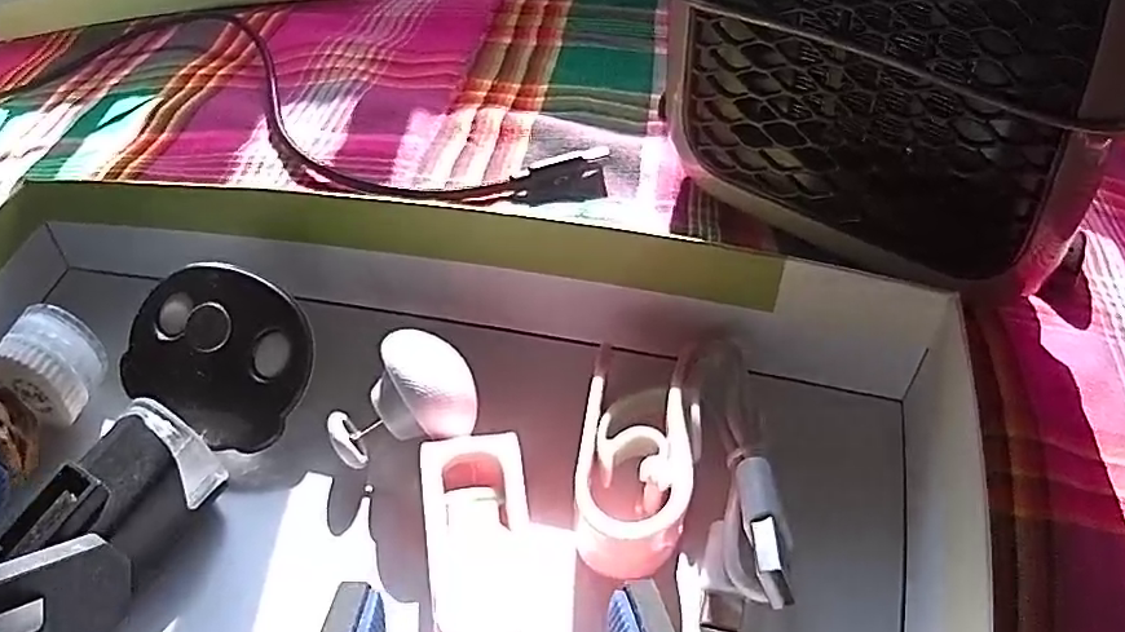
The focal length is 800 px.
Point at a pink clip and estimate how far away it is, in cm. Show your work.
Location: (477, 515)
Edges: (429, 571), (525, 564)
Size in pixels = sqrt((525 - 429)**2 + (571 - 564)**2) = 96 px
True size ~ 1.6 cm
Depth = focal length * true size / size in pixels = 800 * 1.6 / 96 = 13.3 cm
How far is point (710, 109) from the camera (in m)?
0.184
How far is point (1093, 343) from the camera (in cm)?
17.7
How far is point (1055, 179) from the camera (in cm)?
13.8
